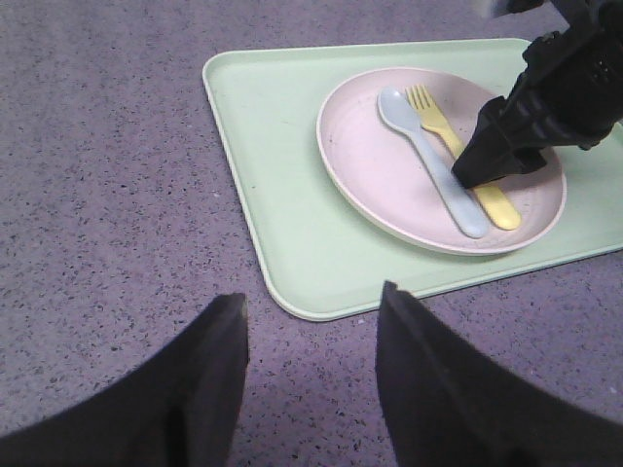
The offset in depth of the surface at (x=410, y=203) relative to the surface at (x=272, y=305) is 6.6 centimetres.
The estimated distance from the surface at (x=272, y=305) to the surface at (x=557, y=89) is 21.7 centimetres.
The camera depth at the surface at (x=316, y=231) is 33.5 centimetres.
The depth of the surface at (x=593, y=20) is 26.1 centimetres.
The surface at (x=557, y=89) has a depth from the camera of 28.8 centimetres.
In camera coordinates, the surface at (x=597, y=424) has a depth of 6.4 centimetres.
